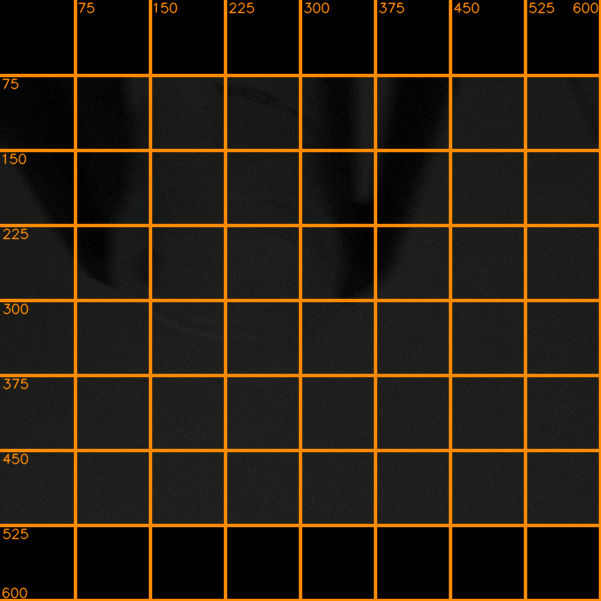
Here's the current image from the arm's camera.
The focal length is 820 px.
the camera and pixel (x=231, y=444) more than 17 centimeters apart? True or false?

true

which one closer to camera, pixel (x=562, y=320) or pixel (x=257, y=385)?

pixel (x=257, y=385)

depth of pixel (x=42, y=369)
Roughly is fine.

approximately 33 centimeters

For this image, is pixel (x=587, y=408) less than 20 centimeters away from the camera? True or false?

false

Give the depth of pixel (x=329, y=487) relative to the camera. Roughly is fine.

approximately 33 centimeters

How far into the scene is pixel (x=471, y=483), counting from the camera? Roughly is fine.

approximately 34 centimeters

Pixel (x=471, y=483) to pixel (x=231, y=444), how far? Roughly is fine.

approximately 10 centimeters

